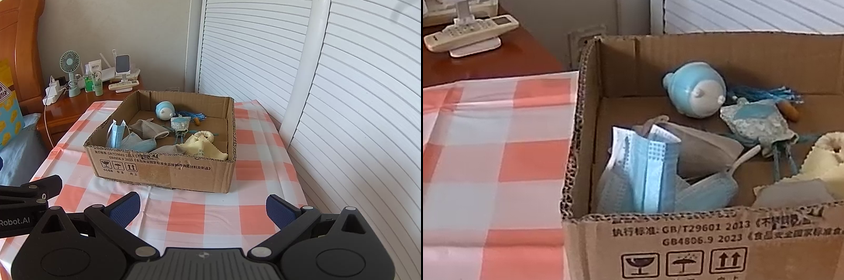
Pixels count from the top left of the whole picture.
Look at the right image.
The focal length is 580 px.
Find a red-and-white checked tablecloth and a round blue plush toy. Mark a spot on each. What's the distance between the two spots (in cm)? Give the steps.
Red-and-white checked tablecloth: at (510, 213), depth ≈ 42.8 cm
Round blue plush toy: at (693, 91), depth ≈ 46.0 cm
Gap across the image ≈ 17.3 cm
Depth gap = 46.0 - 42.8 = 3.2 cm
Straight-line distance = √(gap across the image² + depth gap²) = √(17.3² + 3.2²) = 17.6 cm
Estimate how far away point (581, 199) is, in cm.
34.3
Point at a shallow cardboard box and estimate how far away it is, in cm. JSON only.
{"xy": [774, 252], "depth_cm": 30.5}
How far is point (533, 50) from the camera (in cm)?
79.5
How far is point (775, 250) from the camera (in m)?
0.304
